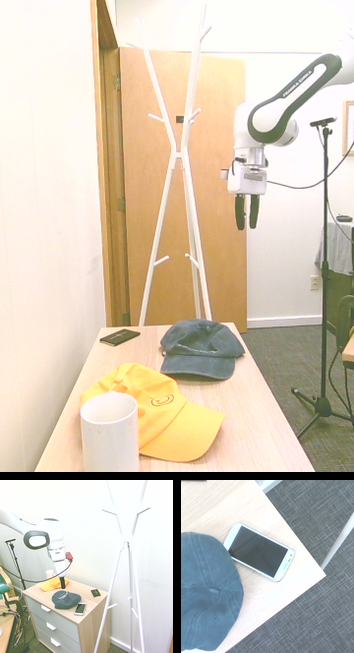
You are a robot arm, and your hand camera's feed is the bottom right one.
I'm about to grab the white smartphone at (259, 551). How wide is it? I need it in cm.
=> 6.6
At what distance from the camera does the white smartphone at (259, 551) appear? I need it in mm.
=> 436
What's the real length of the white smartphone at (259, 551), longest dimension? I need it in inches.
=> 5.0
